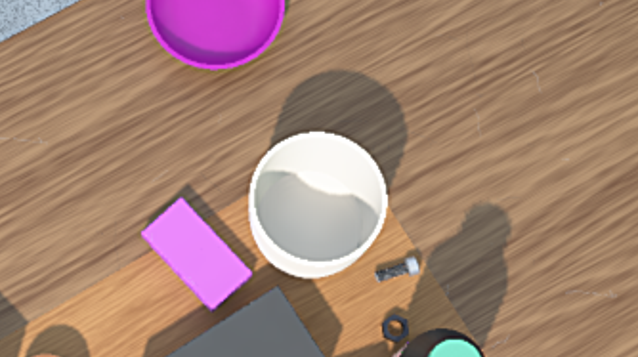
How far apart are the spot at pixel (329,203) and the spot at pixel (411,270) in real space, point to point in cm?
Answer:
7.0
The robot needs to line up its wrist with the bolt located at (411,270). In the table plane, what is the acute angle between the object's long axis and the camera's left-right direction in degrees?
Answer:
18
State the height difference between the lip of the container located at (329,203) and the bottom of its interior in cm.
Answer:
7.2
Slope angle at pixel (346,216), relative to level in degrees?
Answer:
0
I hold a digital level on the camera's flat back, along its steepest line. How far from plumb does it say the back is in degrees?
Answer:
76
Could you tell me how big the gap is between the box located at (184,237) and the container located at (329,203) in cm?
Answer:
1.4
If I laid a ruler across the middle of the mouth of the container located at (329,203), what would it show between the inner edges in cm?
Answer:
8.0
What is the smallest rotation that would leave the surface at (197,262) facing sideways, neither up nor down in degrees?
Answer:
90
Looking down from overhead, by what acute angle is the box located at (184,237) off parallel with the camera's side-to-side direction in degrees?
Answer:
46
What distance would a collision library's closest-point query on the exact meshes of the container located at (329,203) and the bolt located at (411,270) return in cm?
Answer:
1.6
